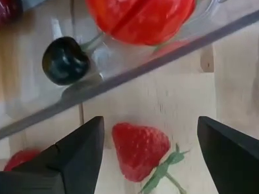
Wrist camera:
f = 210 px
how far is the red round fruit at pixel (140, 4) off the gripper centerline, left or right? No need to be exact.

1 centimeter left.

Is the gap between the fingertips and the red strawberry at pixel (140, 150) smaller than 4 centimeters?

Yes.

